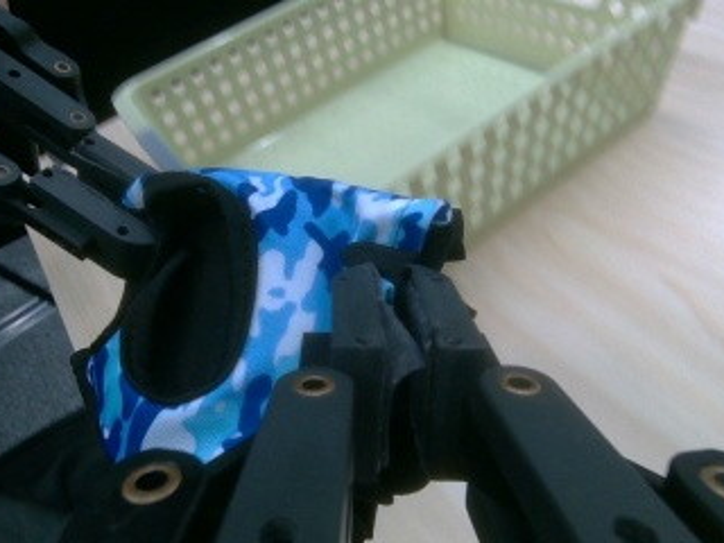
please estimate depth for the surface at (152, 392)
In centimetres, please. 9.2 centimetres
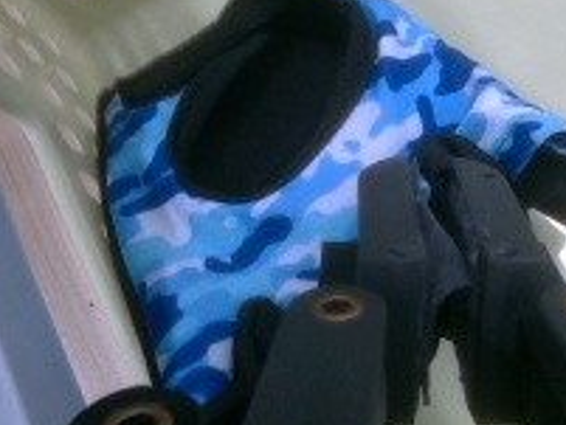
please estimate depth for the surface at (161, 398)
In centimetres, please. 6.2 centimetres
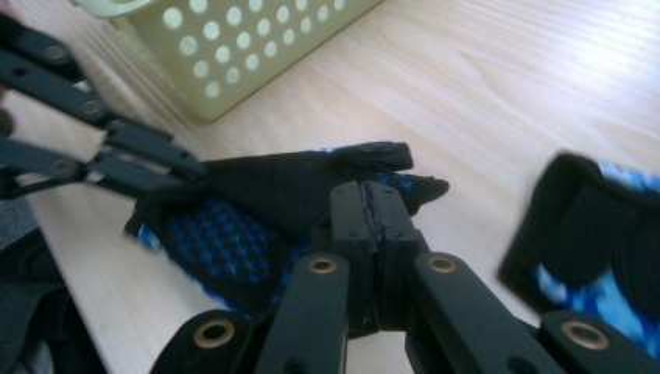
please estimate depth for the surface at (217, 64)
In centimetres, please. 19.3 centimetres
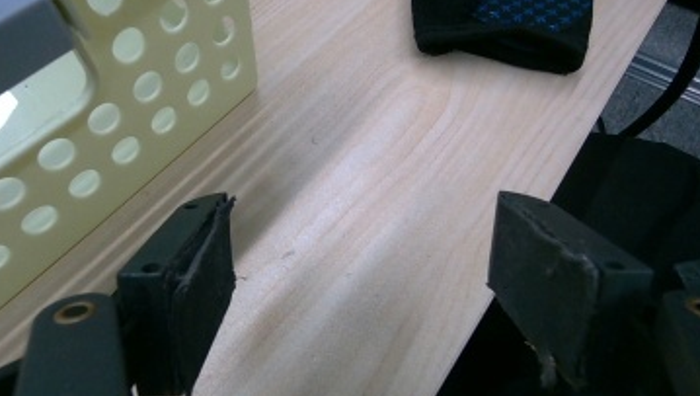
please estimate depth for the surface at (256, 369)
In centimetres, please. 11.9 centimetres
